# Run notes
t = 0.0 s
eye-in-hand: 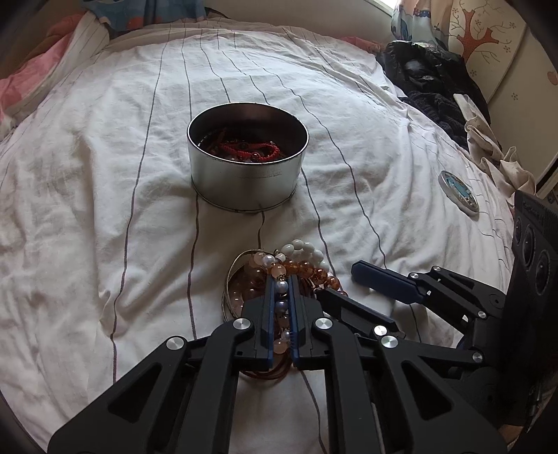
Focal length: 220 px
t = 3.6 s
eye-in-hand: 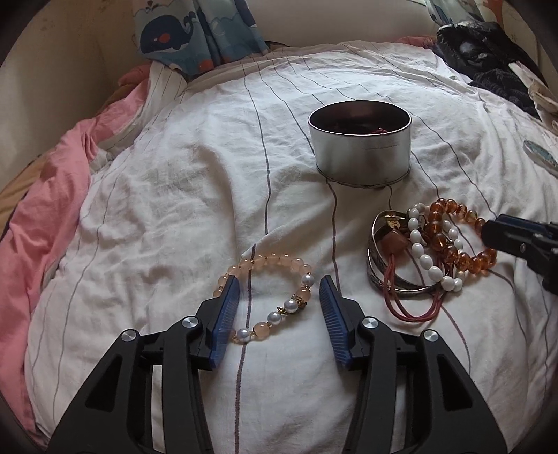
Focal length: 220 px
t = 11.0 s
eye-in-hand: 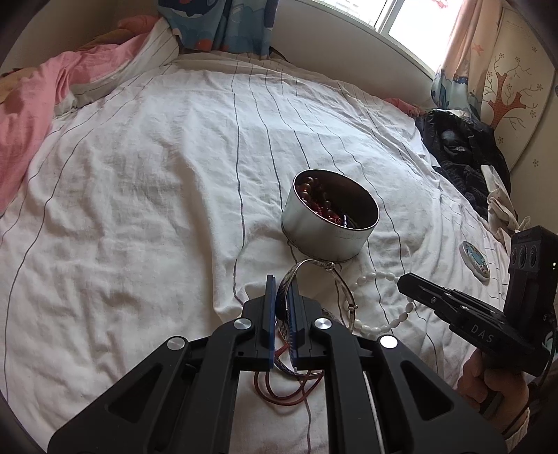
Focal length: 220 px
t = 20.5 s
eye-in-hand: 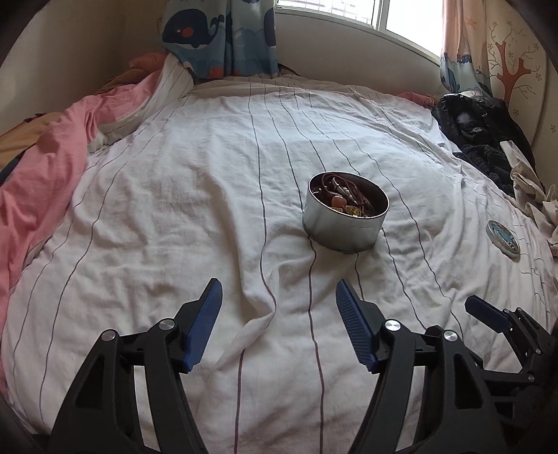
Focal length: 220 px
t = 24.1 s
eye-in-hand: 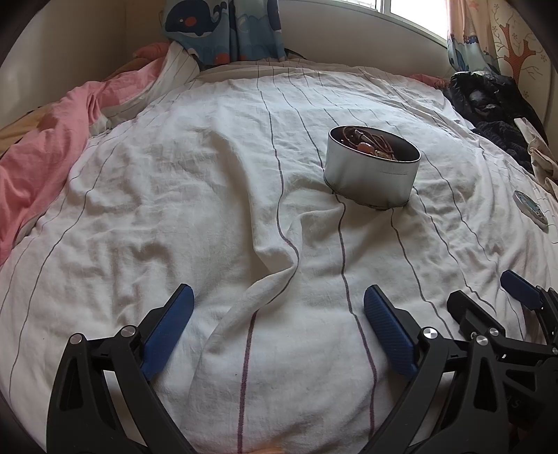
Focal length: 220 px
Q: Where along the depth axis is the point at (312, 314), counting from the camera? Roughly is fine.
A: 107 mm, roughly.
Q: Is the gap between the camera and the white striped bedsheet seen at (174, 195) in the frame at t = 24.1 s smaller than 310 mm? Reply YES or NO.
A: YES
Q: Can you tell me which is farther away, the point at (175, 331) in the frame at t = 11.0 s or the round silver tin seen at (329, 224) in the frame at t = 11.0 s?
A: The round silver tin seen at (329, 224) in the frame at t = 11.0 s is deeper.
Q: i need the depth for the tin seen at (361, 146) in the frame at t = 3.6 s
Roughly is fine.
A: 145 mm from the camera.
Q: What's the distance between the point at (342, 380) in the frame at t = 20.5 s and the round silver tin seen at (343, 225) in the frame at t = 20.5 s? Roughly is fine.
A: ~139 mm
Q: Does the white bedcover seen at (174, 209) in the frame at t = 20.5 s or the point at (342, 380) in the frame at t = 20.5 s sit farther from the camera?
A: The white bedcover seen at (174, 209) in the frame at t = 20.5 s, by depth.
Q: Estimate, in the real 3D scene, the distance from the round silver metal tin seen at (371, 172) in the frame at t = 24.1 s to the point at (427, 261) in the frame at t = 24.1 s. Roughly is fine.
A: Estimated: 84 mm.
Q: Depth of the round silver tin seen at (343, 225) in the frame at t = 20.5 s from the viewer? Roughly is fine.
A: That's 203 mm.
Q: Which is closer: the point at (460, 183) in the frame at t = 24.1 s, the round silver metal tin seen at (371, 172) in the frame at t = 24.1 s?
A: It's the round silver metal tin seen at (371, 172) in the frame at t = 24.1 s.
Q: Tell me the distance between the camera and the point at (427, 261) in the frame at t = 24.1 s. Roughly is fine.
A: Its depth is about 134 mm.
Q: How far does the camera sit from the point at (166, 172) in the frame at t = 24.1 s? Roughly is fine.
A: The point at (166, 172) in the frame at t = 24.1 s sits about 194 mm away.
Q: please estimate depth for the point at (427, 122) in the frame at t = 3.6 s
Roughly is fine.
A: It's about 206 mm away.
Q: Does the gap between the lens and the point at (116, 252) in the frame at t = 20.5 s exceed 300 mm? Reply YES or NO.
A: NO
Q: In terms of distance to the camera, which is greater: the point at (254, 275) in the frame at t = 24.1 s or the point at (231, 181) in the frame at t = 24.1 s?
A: The point at (231, 181) in the frame at t = 24.1 s, I'd say.
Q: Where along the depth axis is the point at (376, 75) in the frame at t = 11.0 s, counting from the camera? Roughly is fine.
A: 875 mm.
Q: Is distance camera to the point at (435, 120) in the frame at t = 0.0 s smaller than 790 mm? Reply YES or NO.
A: YES
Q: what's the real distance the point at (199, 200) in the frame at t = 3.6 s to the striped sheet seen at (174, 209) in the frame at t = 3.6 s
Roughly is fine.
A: Around 28 mm, point to point.
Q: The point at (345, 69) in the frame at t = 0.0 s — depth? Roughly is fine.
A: Depth: 510 mm.
